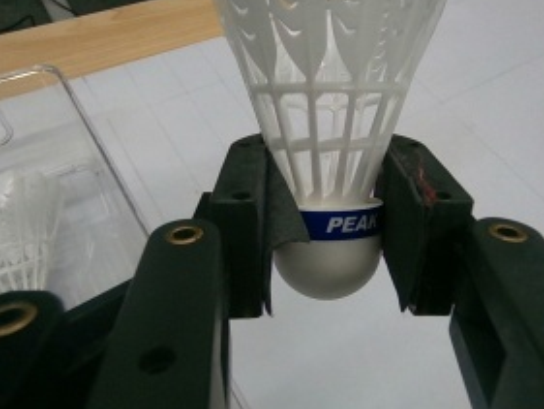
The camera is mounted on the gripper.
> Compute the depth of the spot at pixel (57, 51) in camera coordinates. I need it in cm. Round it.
36 cm from the camera.
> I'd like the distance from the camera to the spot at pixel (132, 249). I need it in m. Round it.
Roughly 0.25 m.
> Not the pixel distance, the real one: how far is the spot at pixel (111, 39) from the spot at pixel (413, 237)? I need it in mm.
Roughly 369 mm.
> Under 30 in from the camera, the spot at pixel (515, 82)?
Yes
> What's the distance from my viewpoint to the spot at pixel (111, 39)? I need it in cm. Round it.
That's 37 cm.
